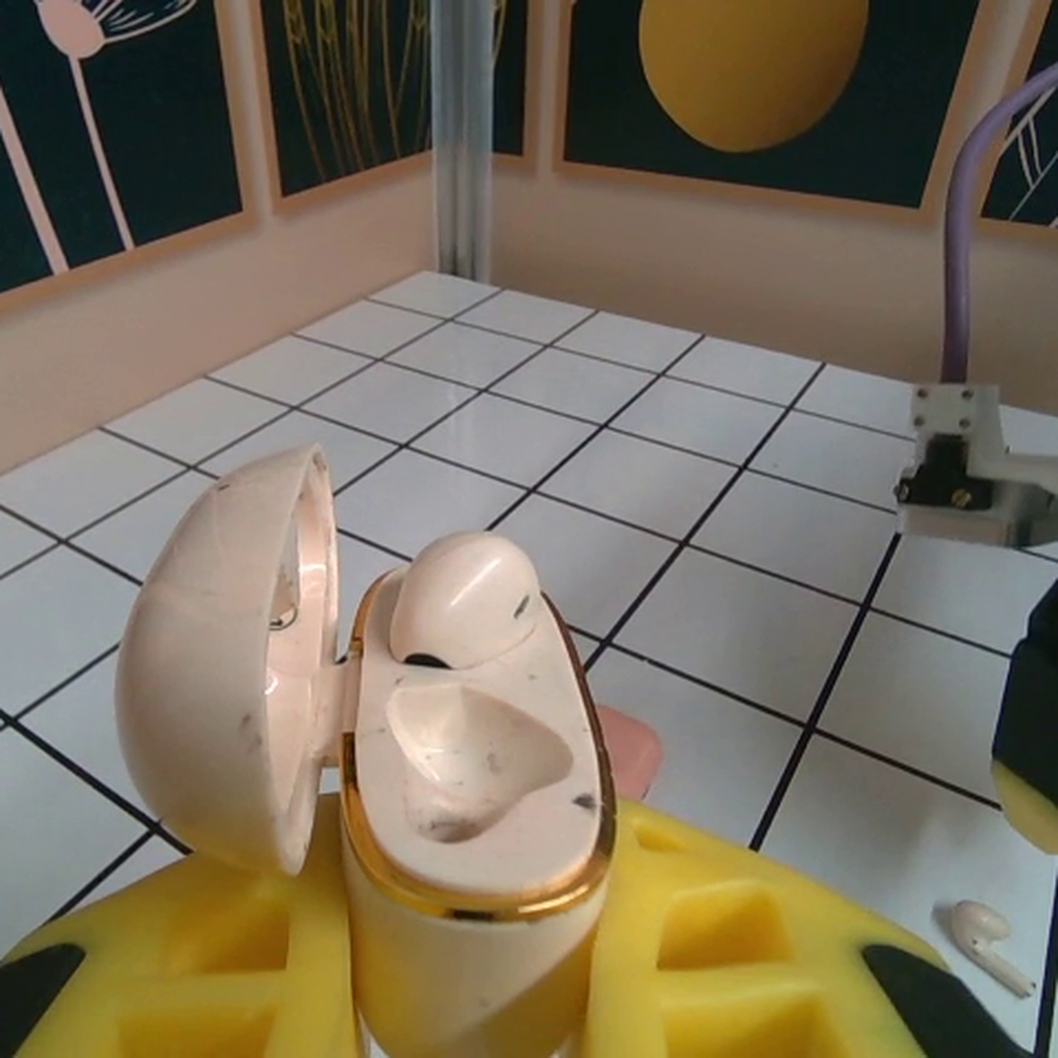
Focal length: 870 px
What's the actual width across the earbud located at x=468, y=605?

0.015 m.

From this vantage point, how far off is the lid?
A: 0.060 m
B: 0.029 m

A

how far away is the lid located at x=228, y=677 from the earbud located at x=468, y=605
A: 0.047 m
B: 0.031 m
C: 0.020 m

B

